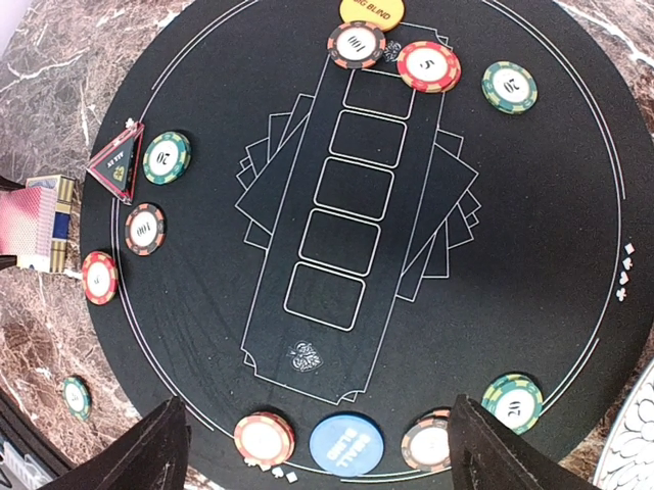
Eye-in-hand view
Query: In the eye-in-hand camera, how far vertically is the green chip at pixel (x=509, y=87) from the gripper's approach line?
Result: up 3.9 inches
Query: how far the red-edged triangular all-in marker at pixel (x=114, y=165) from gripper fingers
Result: 10.3 inches
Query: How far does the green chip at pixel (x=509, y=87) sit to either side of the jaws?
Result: right 5.1 inches
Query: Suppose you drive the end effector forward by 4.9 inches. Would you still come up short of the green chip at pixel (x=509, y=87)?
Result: yes
